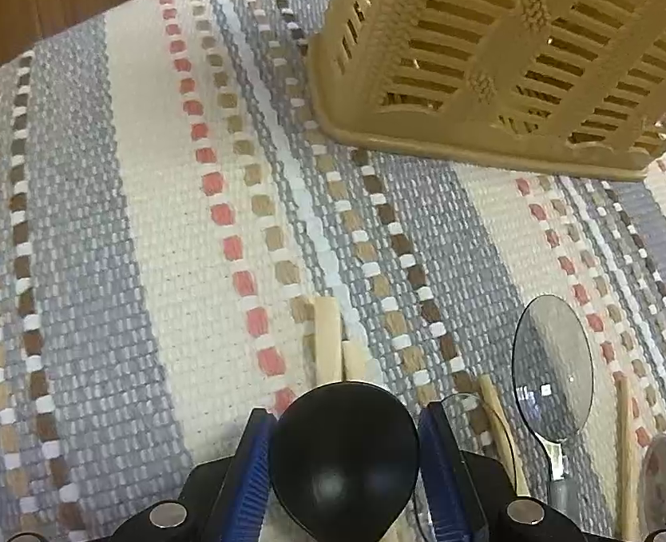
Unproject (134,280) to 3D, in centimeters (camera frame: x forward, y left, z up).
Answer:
(14.2, 6.1, -0.2)

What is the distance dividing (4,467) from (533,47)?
20.8cm

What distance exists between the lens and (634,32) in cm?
13.1

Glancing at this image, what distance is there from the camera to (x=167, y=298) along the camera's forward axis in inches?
5.60

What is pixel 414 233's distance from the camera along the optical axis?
173mm

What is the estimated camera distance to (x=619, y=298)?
0.606 ft

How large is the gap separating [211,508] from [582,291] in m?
0.16

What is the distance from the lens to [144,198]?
0.15 meters

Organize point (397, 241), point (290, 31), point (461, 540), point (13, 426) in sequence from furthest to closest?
point (290, 31)
point (397, 241)
point (13, 426)
point (461, 540)

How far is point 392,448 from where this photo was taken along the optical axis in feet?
0.34

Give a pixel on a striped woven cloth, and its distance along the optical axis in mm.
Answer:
(127, 267), 143 mm

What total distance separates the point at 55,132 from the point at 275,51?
0.325 feet

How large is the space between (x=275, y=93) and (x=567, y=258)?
13.6cm

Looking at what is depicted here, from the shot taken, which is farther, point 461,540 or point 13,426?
point 13,426

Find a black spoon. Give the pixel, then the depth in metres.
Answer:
(342, 467), 0.100 metres

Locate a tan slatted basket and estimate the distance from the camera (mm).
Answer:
[542,3], 124 mm

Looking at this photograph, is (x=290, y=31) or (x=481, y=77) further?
(x=290, y=31)

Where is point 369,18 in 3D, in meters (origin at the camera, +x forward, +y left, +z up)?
(0.139, -0.011, 0.079)

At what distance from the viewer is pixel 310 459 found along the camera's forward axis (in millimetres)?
102

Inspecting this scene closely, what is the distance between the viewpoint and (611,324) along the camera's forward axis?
177mm
